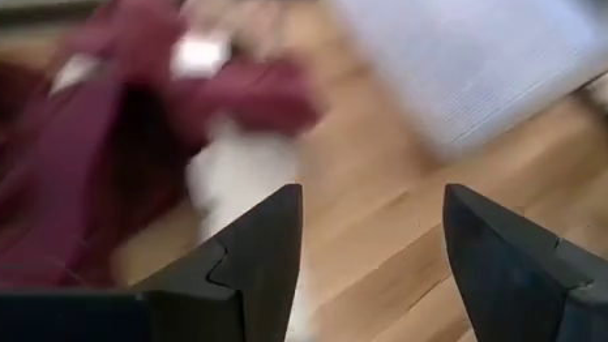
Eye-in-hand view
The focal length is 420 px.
I need to move sideways to line up with the maroon garment located at (73, 175), and the move is 15.9 centimeters to the left.
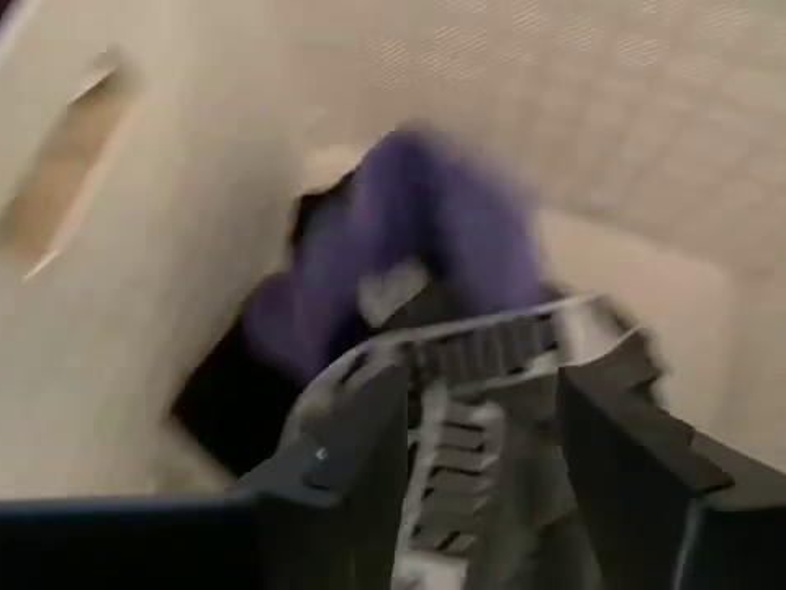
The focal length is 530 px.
I need to move sideways to line up with the purple cloth located at (359, 243), and the move is 4.9 centimeters to the left.
